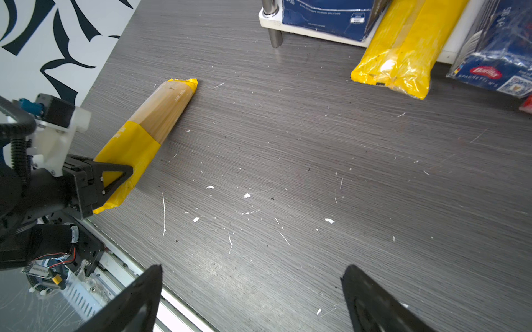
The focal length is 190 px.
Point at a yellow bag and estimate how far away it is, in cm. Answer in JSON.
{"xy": [418, 23], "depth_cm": 21.8}
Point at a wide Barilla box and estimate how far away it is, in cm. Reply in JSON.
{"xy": [340, 17], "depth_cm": 25.0}
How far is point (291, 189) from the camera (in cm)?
30.7
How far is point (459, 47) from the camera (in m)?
0.224
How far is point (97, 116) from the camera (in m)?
0.512
